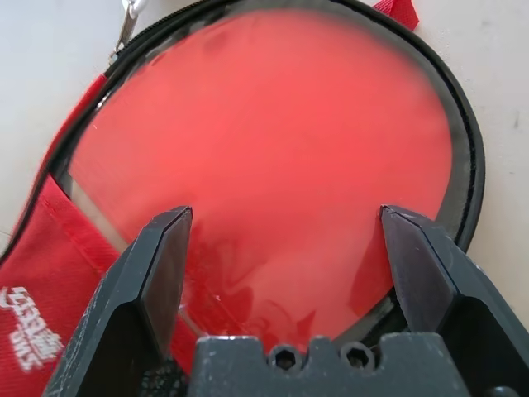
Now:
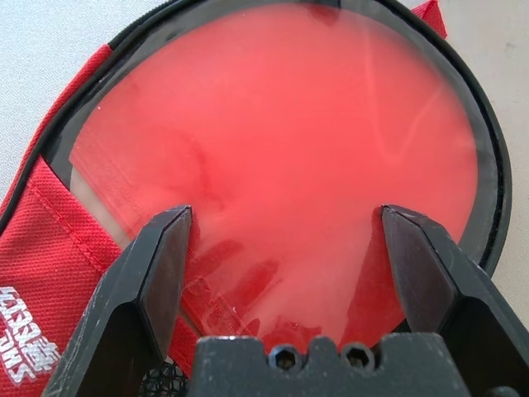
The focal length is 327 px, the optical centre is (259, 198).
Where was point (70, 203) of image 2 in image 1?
[71, 210]
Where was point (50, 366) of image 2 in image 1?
[53, 355]
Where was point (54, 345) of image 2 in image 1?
[57, 335]
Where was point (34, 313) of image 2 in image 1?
[40, 308]
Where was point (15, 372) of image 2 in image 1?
[24, 361]
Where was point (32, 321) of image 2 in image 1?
[39, 315]
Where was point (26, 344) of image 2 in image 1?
[34, 336]
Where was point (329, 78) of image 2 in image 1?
[302, 76]
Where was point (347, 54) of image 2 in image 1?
[319, 52]
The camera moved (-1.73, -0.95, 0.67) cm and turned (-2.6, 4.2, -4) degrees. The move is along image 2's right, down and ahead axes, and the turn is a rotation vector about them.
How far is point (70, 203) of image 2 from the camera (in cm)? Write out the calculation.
In image 1: (71, 210)
Lens distortion: small
Without the rotation = (71, 210) rotated by (2.6, -4.2, 4) degrees = (38, 181)
Disparity in x = 38 − 70 = -32 px
Pixels from centre = 38 − 259 = -221 px
Depth = (focal length × move right − pixels from centre × move ahead) / disparity = (327 × (-1.73) − (-221) × 0.67) / (-32) = (-565.71 − (-148.07)) / (-32) = -417.64 / (-32) = 13.1 cm
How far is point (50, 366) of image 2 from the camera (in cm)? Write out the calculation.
In image 1: (53, 355)
Lens distortion: small
Without the rotation = (53, 355) rotated by (2.6, -4.2, 4) degrees = (12, 329)
Disparity in x = 12 − 50 = -38 px
Pixels from centre = 12 − 259 = -247 px
Depth = (focal length × move right − pixels from centre × move ahead) / disparity = (327 × (-1.73) − (-247) × 0.67) / (-38) = (-565.71 − (-165.49)) / (-38) = -400.22 / (-38) = 10.5 cm
